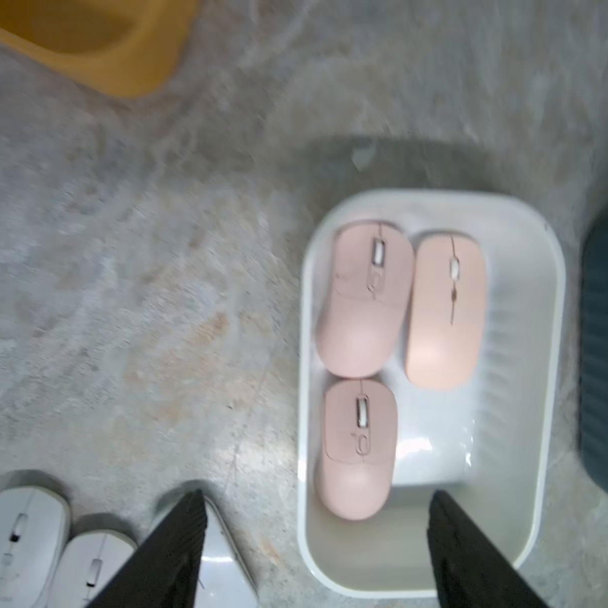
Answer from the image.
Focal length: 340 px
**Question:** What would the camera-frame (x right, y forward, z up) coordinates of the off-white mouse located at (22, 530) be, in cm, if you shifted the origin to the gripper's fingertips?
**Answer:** (-21.4, 15.3, -10.0)

